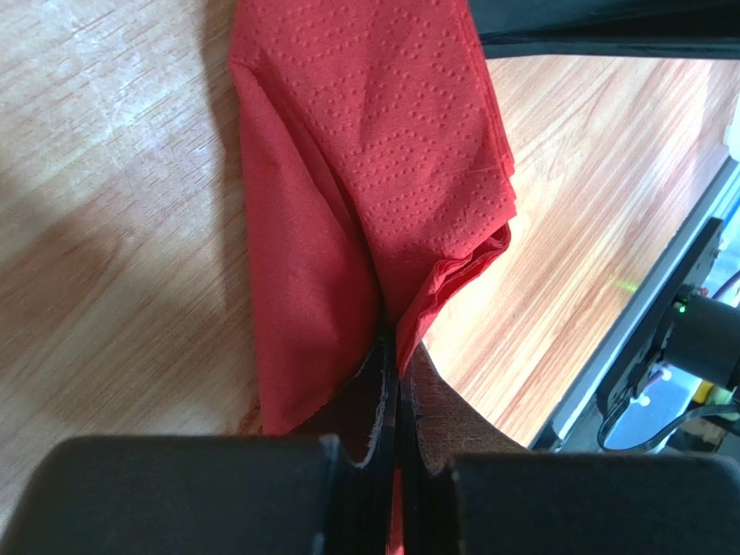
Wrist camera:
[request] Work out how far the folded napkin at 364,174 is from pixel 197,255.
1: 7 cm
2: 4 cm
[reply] 2: 4 cm
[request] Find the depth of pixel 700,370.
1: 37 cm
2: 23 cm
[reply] 1: 37 cm
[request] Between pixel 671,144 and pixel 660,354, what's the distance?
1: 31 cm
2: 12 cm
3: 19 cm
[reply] 3: 19 cm
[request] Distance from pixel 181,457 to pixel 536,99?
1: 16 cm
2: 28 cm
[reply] 1: 16 cm
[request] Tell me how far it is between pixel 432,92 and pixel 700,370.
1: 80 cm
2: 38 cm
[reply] 2: 38 cm
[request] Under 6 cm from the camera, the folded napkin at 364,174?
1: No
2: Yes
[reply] 1: No
